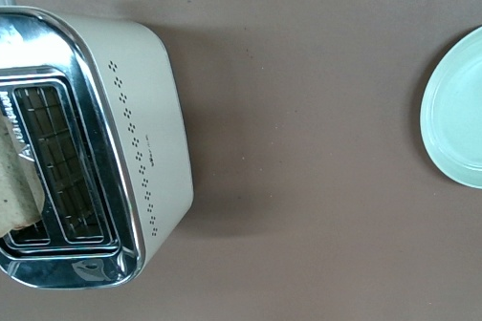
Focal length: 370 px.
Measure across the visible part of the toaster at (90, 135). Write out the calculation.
Real span ~ 24.8 cm
Edges: (90, 17), (90, 287)
Span in pixels = 287 - 17 = 270 px
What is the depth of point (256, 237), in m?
0.54
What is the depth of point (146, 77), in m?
0.37
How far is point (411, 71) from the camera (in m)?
0.44
